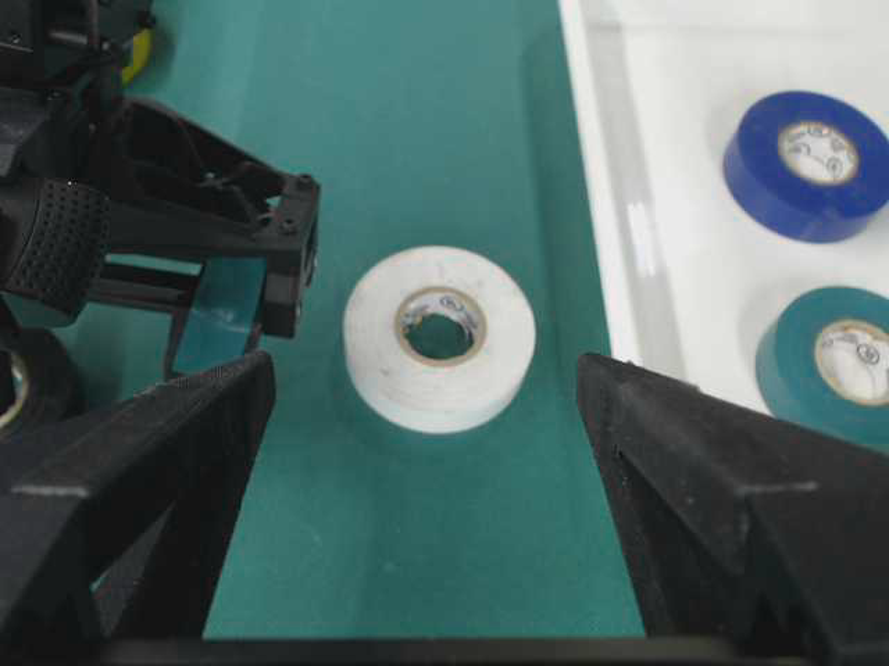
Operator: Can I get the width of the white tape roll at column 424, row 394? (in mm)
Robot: 73 millimetres
